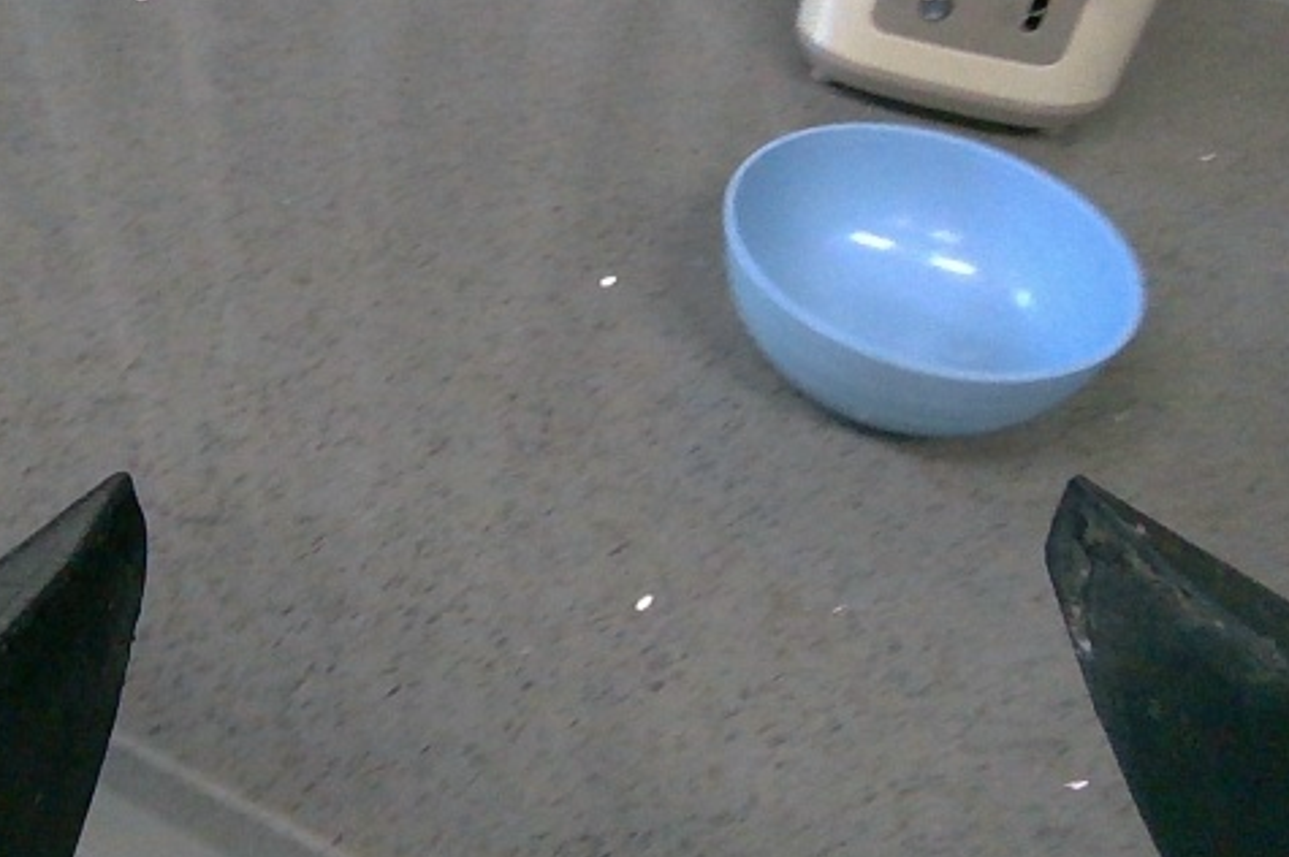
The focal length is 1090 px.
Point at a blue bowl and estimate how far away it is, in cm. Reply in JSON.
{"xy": [929, 283], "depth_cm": 40.8}
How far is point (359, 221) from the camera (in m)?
0.447
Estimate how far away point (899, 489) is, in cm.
34.9
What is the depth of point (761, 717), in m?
0.285
